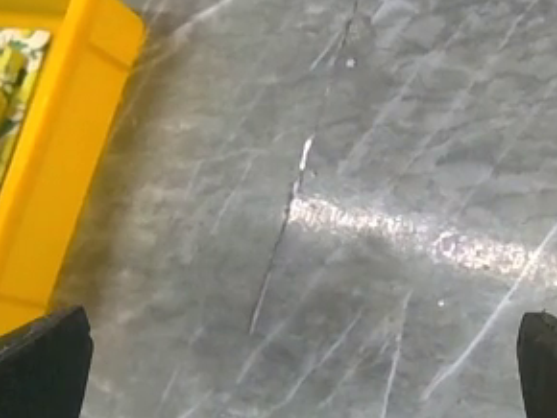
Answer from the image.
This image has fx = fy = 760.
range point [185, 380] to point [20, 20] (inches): 12
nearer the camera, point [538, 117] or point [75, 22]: point [538, 117]
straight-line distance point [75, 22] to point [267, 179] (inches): 5
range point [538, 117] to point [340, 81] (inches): 4
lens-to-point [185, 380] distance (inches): 15
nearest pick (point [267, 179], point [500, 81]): point [500, 81]
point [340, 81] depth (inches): 15
